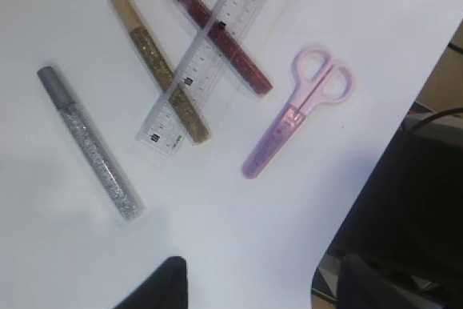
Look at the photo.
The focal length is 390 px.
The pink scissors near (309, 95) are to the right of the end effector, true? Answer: yes
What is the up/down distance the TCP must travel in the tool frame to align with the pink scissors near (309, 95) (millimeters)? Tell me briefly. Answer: 21 millimeters up relative to the gripper axis.
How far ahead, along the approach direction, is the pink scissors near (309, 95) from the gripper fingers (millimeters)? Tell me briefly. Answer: Something like 223 millimeters.
